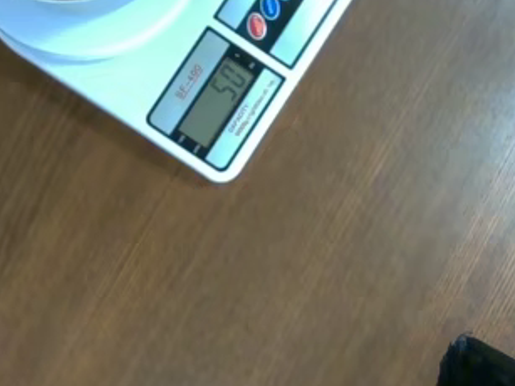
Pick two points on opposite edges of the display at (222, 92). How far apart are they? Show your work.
Physical size ≈ 5.1 cm
Edges: (193, 138), (241, 65)
Size in pixels = √((241 - 193)² + (138 - 65)²) = 87 px
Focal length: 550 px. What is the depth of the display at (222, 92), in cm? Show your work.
Distance = focal length × physical size / size in pixels = 550 × 5.1 / 87 = 32.2 cm
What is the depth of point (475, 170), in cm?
32.8
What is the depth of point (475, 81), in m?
0.333
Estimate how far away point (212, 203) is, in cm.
33.1
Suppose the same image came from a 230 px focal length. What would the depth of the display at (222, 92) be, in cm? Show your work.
Distance = focal length × physical size / size in pixels = 230 × 5.1 / 87 = 13.5 cm
